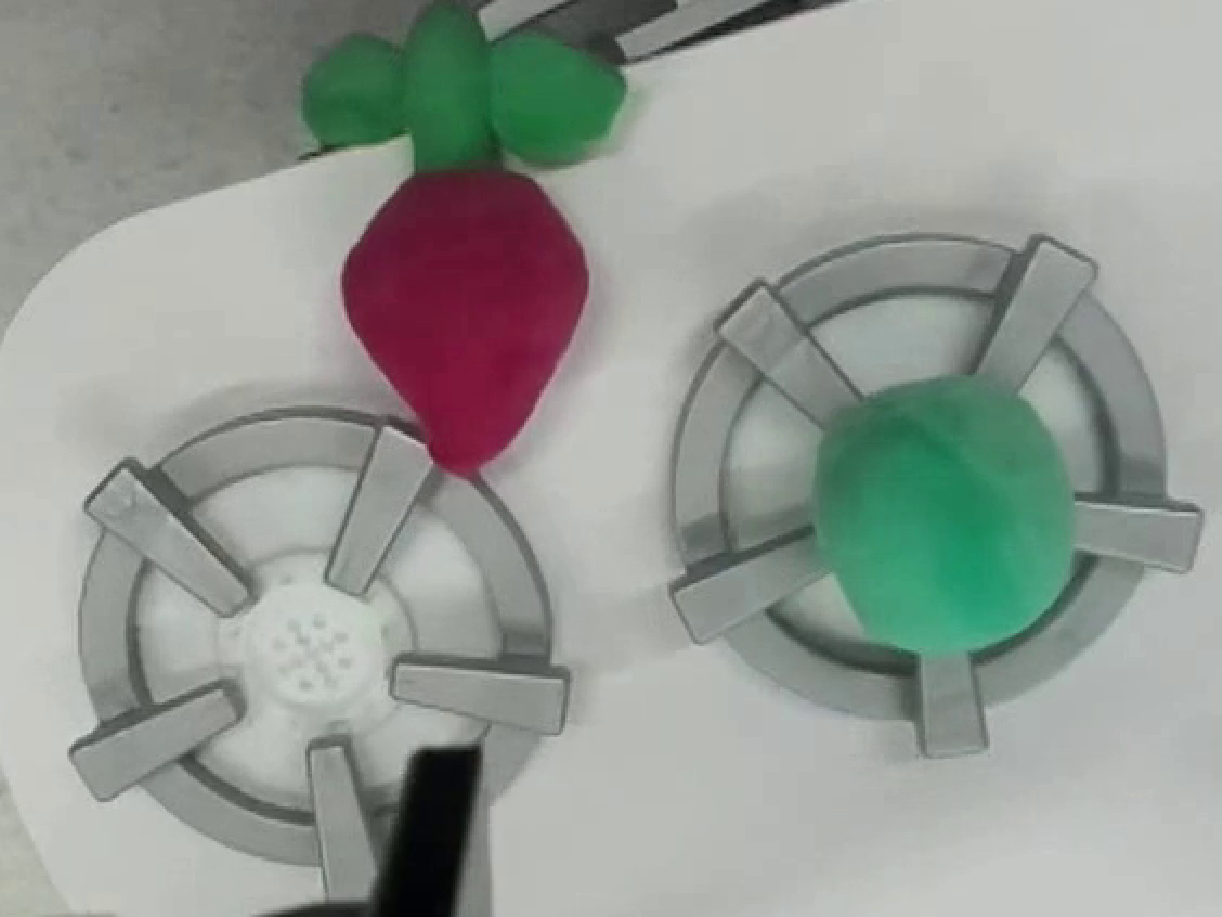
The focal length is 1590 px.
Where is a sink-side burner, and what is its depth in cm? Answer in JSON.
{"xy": [906, 311], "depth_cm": 41.7}
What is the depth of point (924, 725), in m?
0.431
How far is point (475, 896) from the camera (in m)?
0.139
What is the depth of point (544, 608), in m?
0.432
